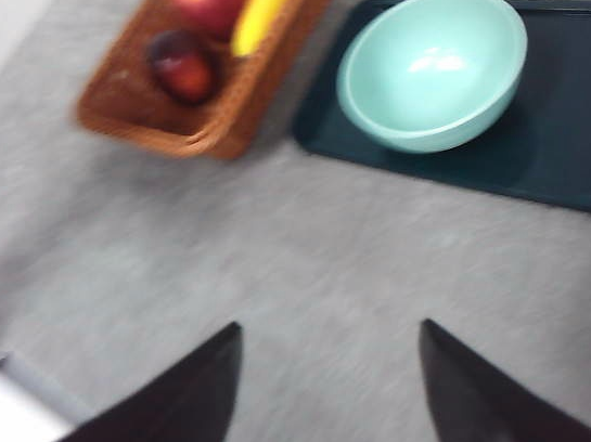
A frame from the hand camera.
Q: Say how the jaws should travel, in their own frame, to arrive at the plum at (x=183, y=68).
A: Measured from the fingertips in gripper coordinates, the plum at (x=183, y=68) lies 5.1 inches to the left, 1.6 inches up and 13.8 inches forward.
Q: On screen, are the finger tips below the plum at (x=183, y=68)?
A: Yes.
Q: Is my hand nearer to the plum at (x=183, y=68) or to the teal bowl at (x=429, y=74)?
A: The teal bowl — that one's closer.
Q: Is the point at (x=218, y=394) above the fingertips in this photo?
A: No.
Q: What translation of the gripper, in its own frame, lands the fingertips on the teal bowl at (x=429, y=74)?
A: The gripper should go 3.1 inches to the right, 1.6 inches up and 11.3 inches forward.
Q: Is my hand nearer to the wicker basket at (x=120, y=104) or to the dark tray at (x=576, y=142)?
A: The dark tray — that one's closer.
